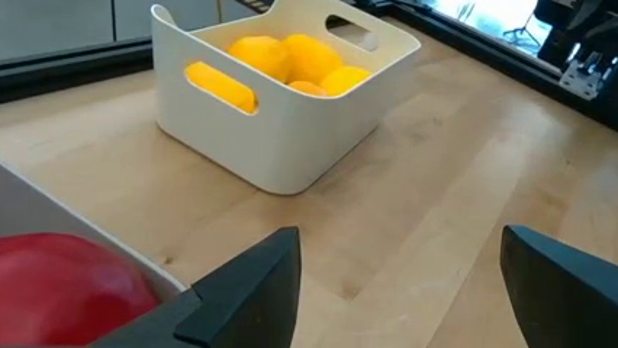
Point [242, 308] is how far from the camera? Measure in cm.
7.2 cm.
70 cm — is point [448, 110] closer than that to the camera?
Yep.
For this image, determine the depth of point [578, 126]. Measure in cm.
57.7 cm.
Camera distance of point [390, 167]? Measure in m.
0.382 m.
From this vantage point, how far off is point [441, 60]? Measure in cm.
63.6 cm.
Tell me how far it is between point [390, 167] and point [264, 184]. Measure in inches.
4.7 in.
